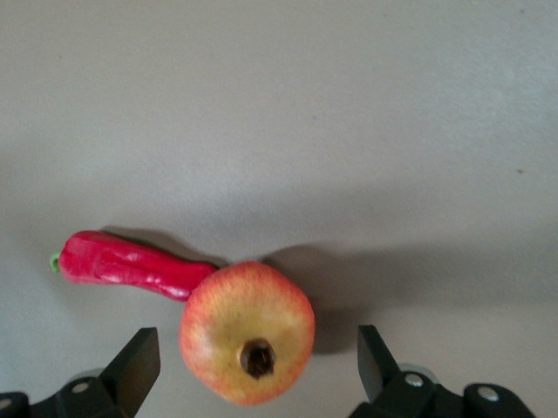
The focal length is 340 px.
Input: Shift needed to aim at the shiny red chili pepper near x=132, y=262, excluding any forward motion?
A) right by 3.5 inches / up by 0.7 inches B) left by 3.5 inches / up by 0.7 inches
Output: B
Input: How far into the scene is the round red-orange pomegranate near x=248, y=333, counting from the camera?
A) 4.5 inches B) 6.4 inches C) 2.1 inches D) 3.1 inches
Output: B
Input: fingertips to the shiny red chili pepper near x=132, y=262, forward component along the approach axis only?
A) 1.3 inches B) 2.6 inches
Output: B
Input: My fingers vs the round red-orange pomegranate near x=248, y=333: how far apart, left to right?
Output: left by 0.2 inches
